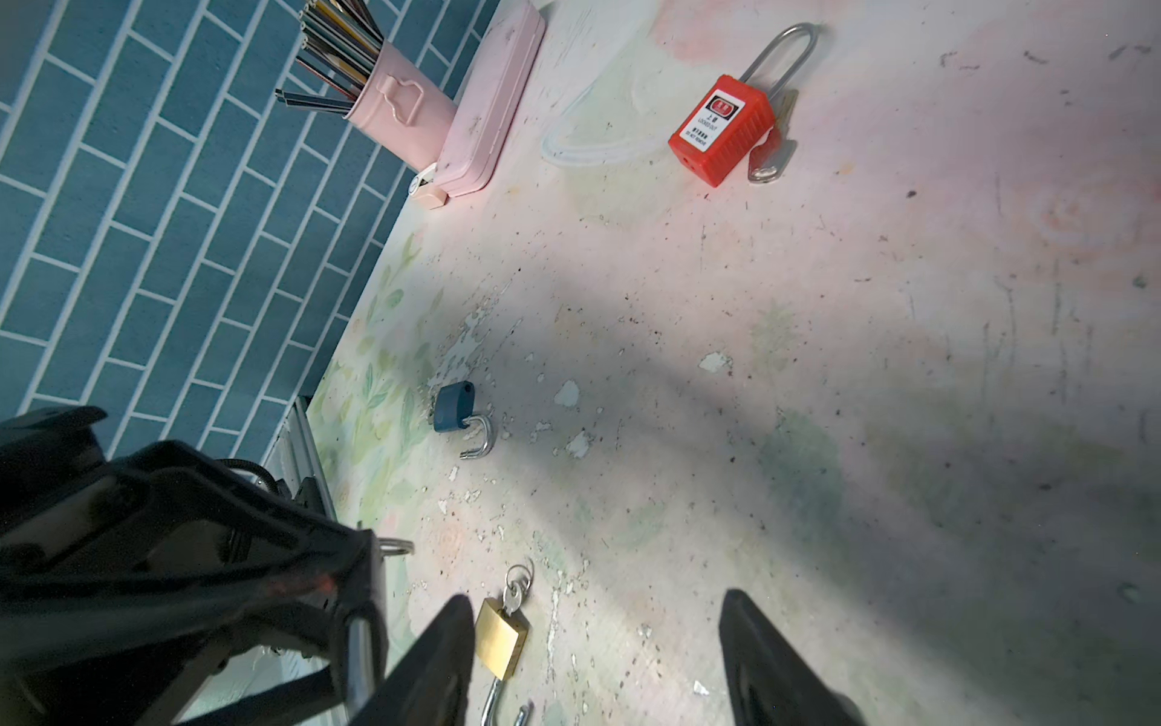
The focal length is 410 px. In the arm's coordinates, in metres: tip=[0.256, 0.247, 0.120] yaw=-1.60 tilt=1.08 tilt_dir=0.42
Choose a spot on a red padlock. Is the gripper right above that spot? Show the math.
Red padlock: pixel (719, 132)
Where the gripper would land: (749, 603)
Offset right in the picture ≈ 0.033 m (as if seen from straight overhead; perspective puts the point's pixel left of the landing spot)
Offset up in the picture ≈ 0.218 m
Picture right, in the arm's axes = (cos(yaw), sin(yaw)) = (cos(-1.60), sin(-1.60)) = (-0.029, -1.000)
Picture up, in the arm's axes = (-sin(yaw), cos(yaw)) = (1.000, -0.029)
Move = offset right × picture right + offset up × picture up = 0.033 × (-0.029, -1.000) + 0.218 × (1.000, -0.029) = (0.217, -0.039) m
Goal = tip + move = (0.256, 0.247) + (0.217, -0.039) = (0.473, 0.208) m
Distance to move = √(0.217² + (-0.039)²) = 0.220 m
Lined up (within 0.02 m)? 0.220 ≥ 0.02, so no
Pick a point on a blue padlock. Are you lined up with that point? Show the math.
Blue padlock: pixel (457, 397)
Where the gripper would land: (749, 603)
Offset right in the picture ≈ -0.205 m
Offset up in the picture ≈ 0.137 m
Picture right, in the arm's axes = (cos(yaw), sin(yaw)) = (cos(-1.60), sin(-1.60)) = (-0.029, -1.000)
Picture up, in the arm's axes = (-sin(yaw), cos(yaw)) = (1.000, -0.029)
Move = offset right × picture right + offset up × picture up = -0.205 × (-0.029, -1.000) + 0.137 × (1.000, -0.029) = (0.143, 0.201) m
Goal = tip + move = (0.256, 0.247) + (0.143, 0.201) = (0.399, 0.448) m
Distance to move = √(0.143² + 0.201²) = 0.247 m
Lined up (within 0.02 m)? 0.247 ≥ 0.02, so no
